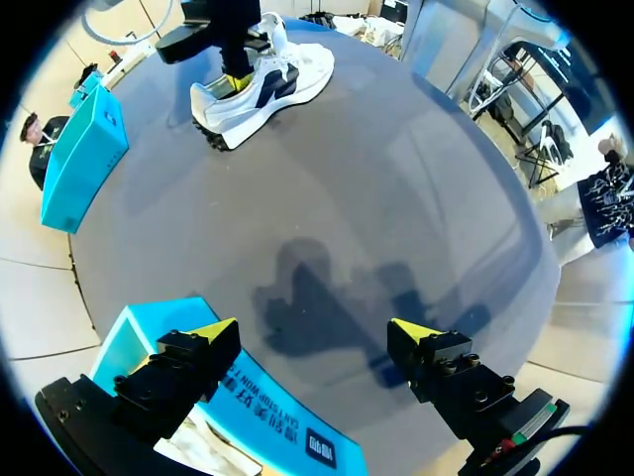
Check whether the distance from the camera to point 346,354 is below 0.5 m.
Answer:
yes
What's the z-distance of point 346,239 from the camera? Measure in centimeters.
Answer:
27.7 cm
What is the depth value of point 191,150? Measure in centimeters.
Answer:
30.0 cm
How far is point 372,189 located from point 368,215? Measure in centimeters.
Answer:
4.1 cm
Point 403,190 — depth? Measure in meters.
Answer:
0.288 m
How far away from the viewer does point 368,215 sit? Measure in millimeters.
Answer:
282 mm
